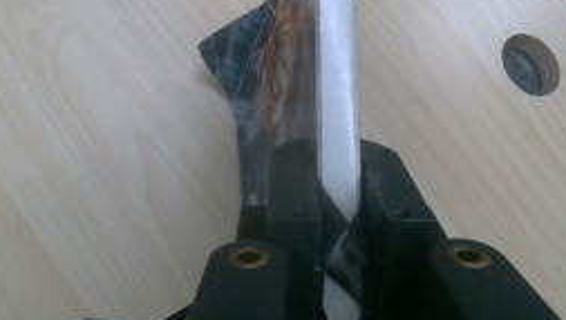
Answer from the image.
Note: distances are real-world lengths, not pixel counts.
Distance from the point at column 65, row 289 to the point at column 112, row 63? Tell me briefly.
Around 0.122 m, point to point.
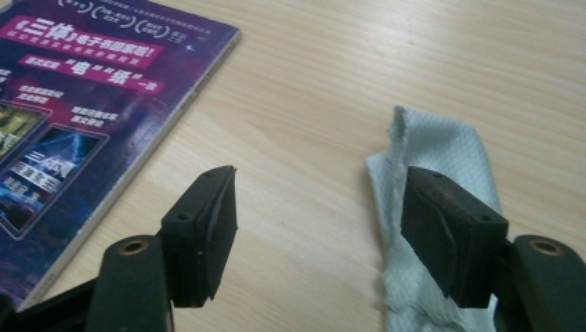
Distance from the point at column 452, row 280 to the point at column 58, row 132? Tell me briefly.
Around 0.224 m, point to point.
